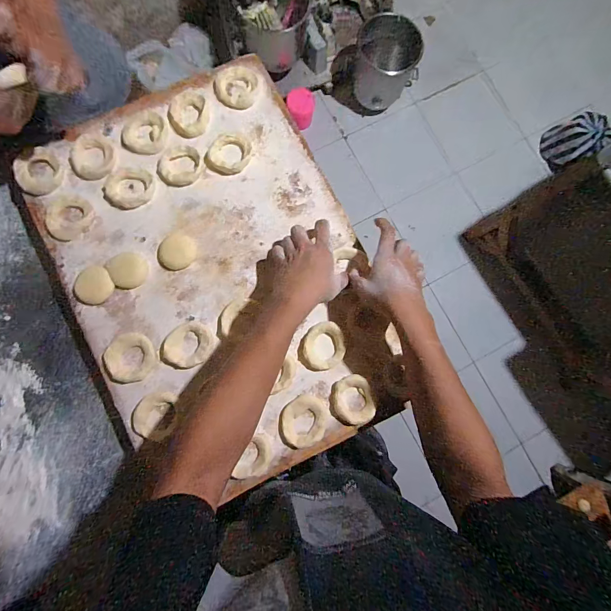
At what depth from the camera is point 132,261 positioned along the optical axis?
476mm

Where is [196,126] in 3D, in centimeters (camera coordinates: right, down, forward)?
(-17.1, -28.1, 51.1)

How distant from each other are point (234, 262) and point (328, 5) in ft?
5.26

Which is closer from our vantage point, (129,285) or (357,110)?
(129,285)

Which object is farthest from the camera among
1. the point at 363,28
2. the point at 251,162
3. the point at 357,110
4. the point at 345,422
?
the point at 357,110

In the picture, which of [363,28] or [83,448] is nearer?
[83,448]

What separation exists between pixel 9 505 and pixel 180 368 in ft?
1.02

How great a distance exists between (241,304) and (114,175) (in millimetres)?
274

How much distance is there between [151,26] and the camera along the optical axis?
138.7 centimetres

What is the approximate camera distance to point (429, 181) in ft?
5.25

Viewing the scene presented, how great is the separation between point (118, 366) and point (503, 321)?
5.127ft

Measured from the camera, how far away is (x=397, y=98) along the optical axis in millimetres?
1491

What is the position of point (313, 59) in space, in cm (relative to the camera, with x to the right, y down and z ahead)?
(3.6, -109.8, 145.2)

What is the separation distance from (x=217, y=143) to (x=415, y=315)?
39.7 cm

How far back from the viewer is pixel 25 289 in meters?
0.51

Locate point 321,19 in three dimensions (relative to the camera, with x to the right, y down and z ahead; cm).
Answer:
(7.4, -129.3, 146.8)

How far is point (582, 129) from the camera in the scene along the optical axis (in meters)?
1.38

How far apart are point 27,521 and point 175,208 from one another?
49.7 cm

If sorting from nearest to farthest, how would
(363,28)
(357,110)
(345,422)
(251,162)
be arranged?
(345,422) → (251,162) → (363,28) → (357,110)

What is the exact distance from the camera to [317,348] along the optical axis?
47.1cm

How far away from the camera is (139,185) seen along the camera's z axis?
493mm

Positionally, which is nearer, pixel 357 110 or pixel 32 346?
pixel 32 346

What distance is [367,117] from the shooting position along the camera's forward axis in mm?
1556
